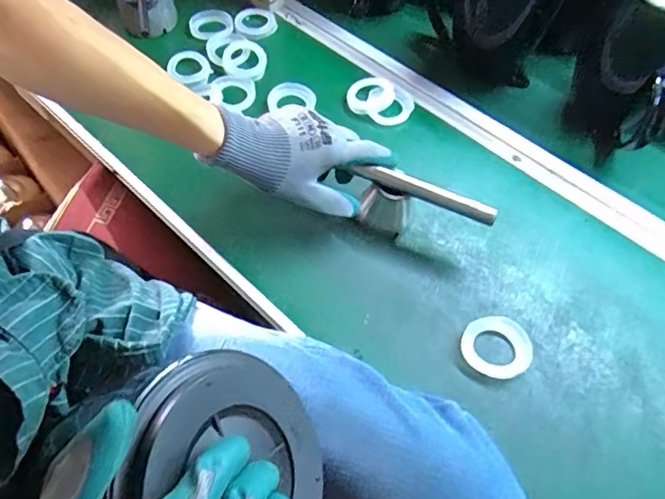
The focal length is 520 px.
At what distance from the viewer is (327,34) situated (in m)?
0.718

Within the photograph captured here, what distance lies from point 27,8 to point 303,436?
334 millimetres

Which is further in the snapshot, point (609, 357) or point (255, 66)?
point (255, 66)

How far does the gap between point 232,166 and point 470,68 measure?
0.437m

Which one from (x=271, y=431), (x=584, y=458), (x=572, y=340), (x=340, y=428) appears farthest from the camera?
(x=572, y=340)

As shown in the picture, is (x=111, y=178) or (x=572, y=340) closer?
(x=572, y=340)

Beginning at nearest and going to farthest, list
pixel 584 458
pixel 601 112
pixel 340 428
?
pixel 340 428 → pixel 584 458 → pixel 601 112

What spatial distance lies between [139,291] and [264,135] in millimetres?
172

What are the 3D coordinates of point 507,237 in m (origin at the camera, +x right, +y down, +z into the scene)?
(0.188, -0.014, 0.572)

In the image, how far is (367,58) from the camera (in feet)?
2.283

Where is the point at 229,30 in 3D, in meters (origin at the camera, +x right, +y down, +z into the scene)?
(-0.143, -0.304, 0.696)

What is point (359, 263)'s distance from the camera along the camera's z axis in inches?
21.55

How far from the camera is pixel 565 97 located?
69.4 centimetres

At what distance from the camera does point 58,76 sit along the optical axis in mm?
375

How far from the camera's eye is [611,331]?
524 mm

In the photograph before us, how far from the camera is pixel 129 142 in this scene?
2.135 feet

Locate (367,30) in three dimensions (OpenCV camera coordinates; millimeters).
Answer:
(54, -341, 792)

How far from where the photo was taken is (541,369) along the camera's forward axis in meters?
0.501

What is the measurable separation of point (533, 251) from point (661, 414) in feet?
0.588

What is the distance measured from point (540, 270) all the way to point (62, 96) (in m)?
0.477

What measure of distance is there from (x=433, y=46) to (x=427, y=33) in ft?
0.069

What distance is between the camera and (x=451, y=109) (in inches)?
25.84

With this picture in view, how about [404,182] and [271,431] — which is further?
[404,182]
